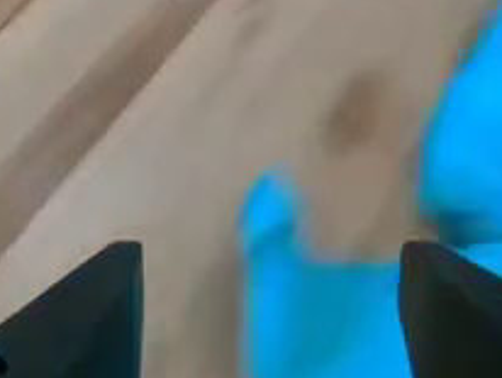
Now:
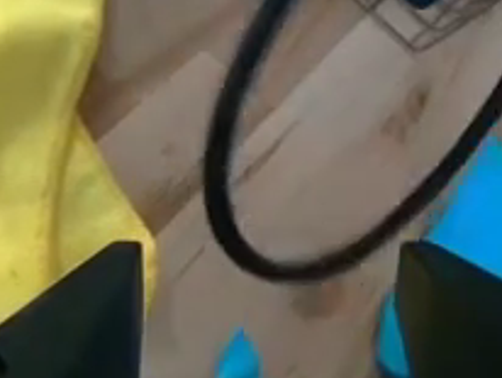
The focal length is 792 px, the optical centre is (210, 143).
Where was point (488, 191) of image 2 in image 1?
out of view
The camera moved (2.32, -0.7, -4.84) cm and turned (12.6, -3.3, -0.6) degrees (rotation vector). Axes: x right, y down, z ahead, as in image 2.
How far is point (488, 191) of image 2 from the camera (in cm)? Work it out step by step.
Same point in image 1: out of view, so can't triangulate
Estimated depth ≈ 34.4 cm
